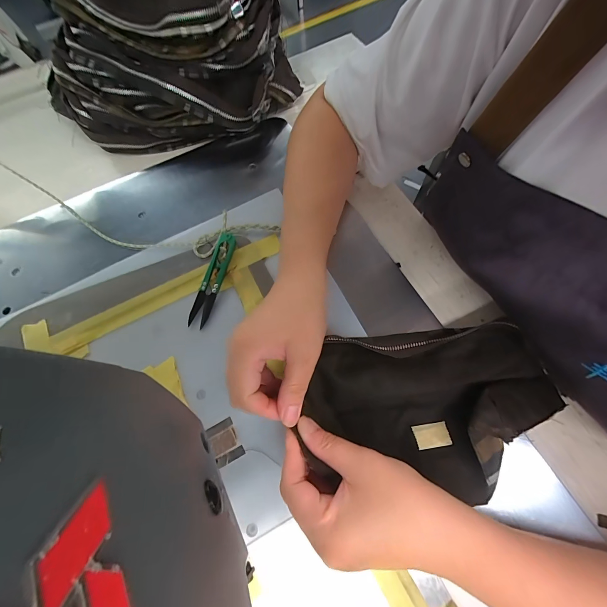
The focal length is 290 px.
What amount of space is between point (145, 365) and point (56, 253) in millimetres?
187

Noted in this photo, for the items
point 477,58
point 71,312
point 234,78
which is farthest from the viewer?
point 234,78

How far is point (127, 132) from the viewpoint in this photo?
376 millimetres

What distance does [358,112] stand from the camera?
27.8cm

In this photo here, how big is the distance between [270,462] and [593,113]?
32.3 centimetres

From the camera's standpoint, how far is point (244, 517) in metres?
0.233

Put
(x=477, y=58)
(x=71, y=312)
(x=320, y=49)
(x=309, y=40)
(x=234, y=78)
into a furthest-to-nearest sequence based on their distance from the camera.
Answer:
(x=309, y=40)
(x=320, y=49)
(x=234, y=78)
(x=71, y=312)
(x=477, y=58)

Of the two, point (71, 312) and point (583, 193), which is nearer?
point (583, 193)

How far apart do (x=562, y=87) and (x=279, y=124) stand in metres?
0.320

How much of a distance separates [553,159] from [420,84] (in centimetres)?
11.5

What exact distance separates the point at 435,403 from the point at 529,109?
22.7cm

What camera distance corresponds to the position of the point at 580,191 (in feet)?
0.601

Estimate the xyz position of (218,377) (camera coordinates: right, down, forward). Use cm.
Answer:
(-8.2, 7.2, 27.7)

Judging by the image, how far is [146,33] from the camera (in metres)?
0.326

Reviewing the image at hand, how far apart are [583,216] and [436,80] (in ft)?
0.476

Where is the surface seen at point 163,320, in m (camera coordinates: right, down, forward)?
(-0.145, 0.018, 0.295)

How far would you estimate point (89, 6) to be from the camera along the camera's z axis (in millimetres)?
315

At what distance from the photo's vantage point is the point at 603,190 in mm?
175

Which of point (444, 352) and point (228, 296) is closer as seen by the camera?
point (444, 352)

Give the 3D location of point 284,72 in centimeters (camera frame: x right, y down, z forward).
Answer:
(-2.7, -32.1, 39.8)

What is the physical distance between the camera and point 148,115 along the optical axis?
0.370m

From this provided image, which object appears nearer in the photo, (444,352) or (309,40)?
(444,352)

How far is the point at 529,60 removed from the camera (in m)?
0.177
